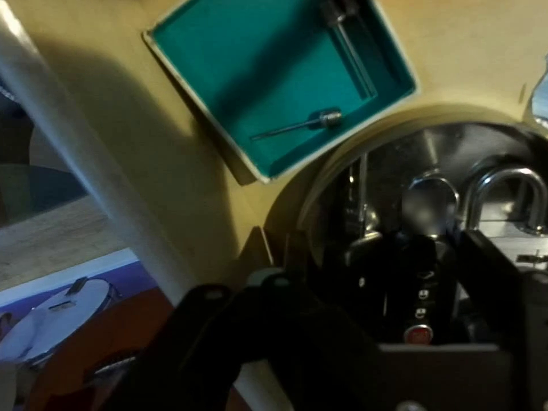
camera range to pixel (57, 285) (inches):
60
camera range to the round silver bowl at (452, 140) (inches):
6
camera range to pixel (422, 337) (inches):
7
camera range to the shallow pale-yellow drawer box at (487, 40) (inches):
6
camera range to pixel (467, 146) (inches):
7
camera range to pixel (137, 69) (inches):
5
